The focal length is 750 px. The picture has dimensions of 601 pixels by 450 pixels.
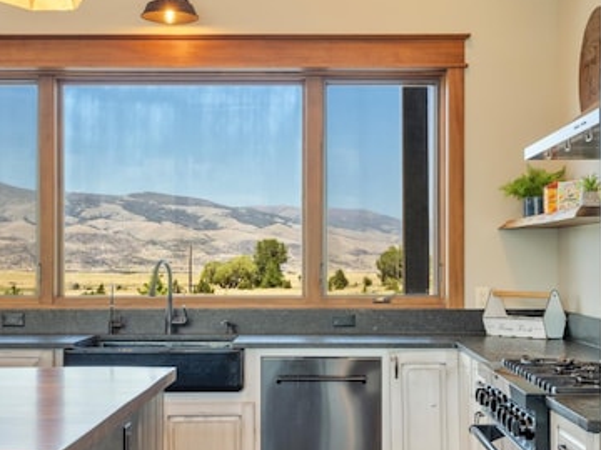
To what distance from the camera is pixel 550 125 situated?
4.10 meters

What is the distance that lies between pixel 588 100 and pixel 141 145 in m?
2.44

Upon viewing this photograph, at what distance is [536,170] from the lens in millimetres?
3847

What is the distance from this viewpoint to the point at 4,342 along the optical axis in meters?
3.65

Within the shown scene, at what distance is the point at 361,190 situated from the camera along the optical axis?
4.31 m

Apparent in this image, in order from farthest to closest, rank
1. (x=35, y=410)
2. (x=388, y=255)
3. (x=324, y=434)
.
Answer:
(x=388, y=255), (x=324, y=434), (x=35, y=410)

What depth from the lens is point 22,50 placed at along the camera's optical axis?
167 inches

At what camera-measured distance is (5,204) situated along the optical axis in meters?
4.36

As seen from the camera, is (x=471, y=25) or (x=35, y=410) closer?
(x=35, y=410)

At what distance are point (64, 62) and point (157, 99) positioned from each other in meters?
0.54

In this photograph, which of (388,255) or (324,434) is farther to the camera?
(388,255)

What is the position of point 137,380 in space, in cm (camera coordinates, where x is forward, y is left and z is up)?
(238, 52, -50)

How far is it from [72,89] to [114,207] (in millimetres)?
718

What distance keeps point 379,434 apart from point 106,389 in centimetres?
177

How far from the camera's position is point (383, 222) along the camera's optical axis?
4302 millimetres

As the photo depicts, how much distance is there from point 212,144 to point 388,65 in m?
1.09

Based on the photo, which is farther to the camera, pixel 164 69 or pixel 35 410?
pixel 164 69

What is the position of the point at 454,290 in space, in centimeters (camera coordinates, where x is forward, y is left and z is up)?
(412, -86, -37)

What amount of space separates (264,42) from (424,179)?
118 centimetres

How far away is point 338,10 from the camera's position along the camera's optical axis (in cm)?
418

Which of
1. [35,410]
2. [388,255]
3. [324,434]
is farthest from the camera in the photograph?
[388,255]

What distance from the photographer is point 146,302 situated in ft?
14.0

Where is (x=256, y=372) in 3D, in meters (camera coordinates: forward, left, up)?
(3.65, 0.22, -0.73)
